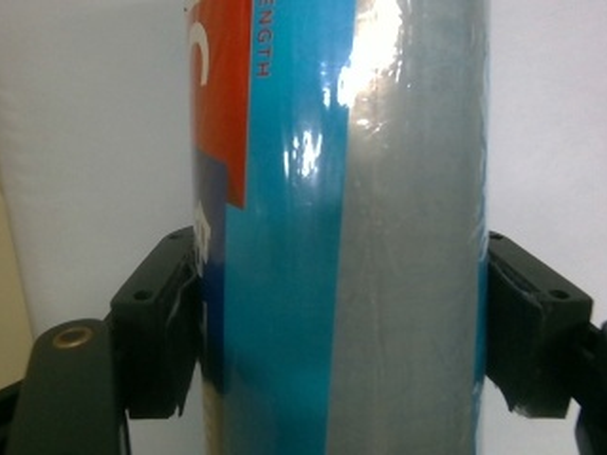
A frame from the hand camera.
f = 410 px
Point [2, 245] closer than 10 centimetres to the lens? no
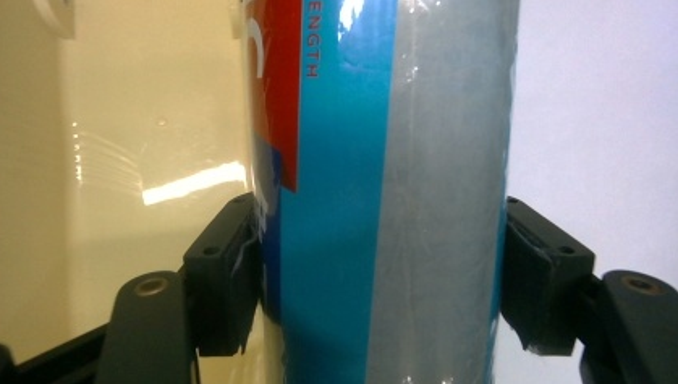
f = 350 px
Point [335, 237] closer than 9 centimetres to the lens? yes
